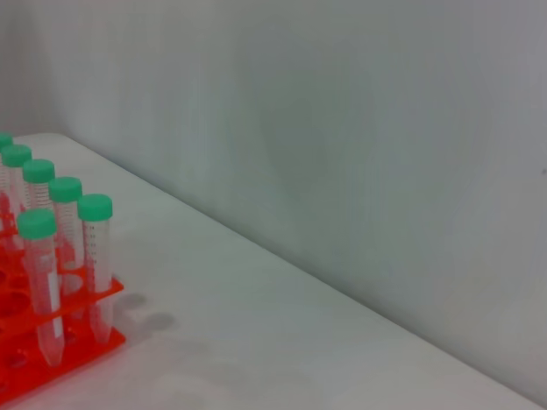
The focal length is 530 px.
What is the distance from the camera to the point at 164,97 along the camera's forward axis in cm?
58.9

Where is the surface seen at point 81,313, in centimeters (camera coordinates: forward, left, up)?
(37.7, 13.4, -7.6)

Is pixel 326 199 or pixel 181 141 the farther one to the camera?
pixel 181 141

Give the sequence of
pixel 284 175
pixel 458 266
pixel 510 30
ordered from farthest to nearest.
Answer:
1. pixel 284 175
2. pixel 458 266
3. pixel 510 30

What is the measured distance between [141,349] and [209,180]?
0.225 metres

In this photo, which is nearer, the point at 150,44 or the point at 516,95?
the point at 516,95

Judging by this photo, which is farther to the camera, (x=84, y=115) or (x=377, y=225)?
(x=84, y=115)

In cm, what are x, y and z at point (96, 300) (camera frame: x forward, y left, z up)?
(36.1, 11.9, -6.5)

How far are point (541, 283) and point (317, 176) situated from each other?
0.194 meters

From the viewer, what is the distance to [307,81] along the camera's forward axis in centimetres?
44.4

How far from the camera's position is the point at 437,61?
0.363m

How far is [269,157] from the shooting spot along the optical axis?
0.500m

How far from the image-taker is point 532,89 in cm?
32.8

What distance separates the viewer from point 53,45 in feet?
2.367

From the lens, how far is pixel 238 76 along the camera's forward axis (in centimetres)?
49.8

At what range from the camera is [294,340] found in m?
0.419

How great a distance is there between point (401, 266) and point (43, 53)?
0.587 m

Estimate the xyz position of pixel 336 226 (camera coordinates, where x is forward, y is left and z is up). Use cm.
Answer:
(46.8, -5.6, -1.9)

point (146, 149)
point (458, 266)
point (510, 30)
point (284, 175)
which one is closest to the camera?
point (510, 30)

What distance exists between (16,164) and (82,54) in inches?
13.00

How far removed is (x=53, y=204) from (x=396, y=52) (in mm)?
260

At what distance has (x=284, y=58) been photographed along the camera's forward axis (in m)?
0.453

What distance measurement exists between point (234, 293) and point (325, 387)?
126 mm
